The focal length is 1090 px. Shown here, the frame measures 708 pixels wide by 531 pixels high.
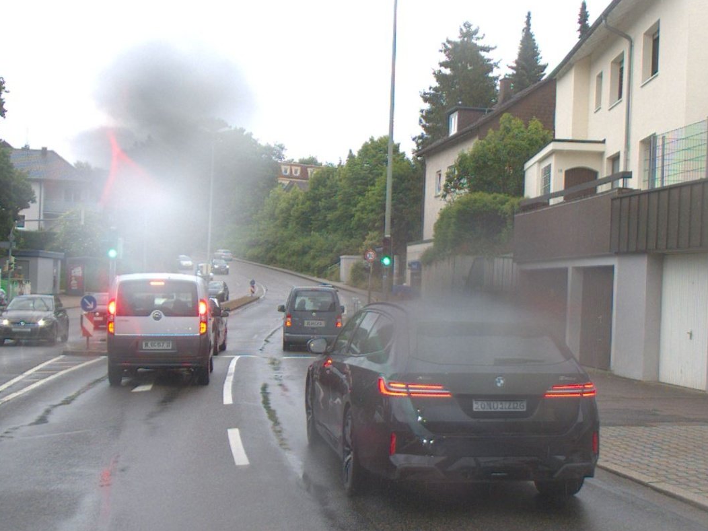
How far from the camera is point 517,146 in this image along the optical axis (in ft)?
129

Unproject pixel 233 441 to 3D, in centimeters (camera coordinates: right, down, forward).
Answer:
(-128, 177, 1141)

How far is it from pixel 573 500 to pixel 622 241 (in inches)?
580

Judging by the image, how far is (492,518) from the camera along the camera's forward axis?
7.36m

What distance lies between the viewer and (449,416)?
288 inches

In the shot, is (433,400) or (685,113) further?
(685,113)

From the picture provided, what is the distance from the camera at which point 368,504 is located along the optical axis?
7418mm

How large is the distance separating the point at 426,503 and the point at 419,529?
0.18m

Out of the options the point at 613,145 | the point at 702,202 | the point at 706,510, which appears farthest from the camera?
the point at 613,145

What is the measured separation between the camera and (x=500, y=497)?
7.40 metres

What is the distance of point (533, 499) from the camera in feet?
24.3

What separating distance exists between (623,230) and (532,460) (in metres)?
15.1

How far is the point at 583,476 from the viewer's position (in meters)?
7.52

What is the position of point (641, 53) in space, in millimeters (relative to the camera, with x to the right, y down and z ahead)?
(7722, -5423, 29514)

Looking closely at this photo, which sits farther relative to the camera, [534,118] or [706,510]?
[534,118]

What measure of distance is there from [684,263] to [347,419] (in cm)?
1401

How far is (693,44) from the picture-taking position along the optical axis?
25061 mm

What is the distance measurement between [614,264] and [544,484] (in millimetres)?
16504

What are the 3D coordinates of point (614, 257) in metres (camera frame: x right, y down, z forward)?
(5.39, -0.16, 22.55)

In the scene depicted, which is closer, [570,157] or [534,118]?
[570,157]

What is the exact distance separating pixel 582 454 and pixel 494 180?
33750mm

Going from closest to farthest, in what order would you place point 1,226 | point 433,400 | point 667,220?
point 433,400 < point 667,220 < point 1,226

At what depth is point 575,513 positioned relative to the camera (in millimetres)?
7395
